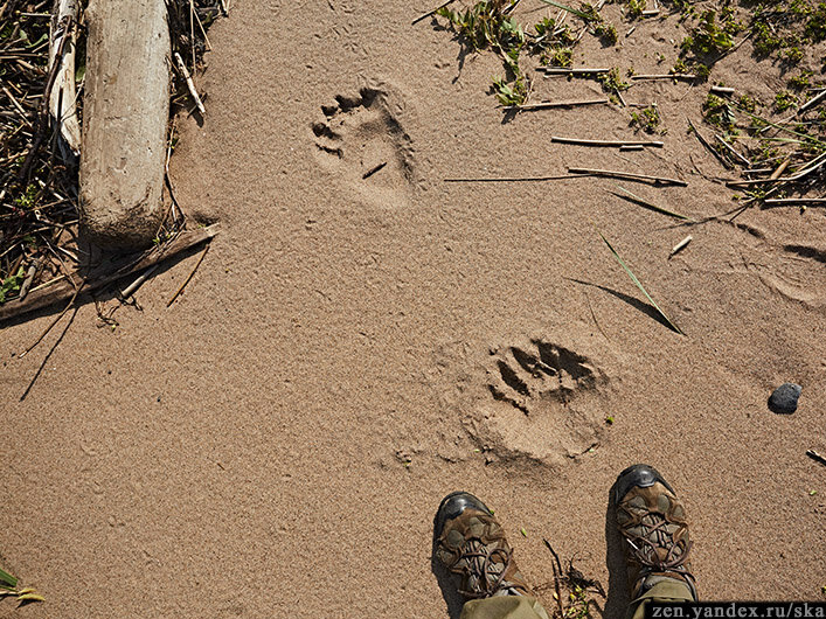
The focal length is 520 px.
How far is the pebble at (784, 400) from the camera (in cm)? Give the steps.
Edges: (768, 398), (799, 398)
Physical span ≈ 14.2 cm
Apparent span = 799 - 768 = 31 px
Depth = focal length · physical span / apparent span = 520 · 14.2 / 31 = 238.2 cm
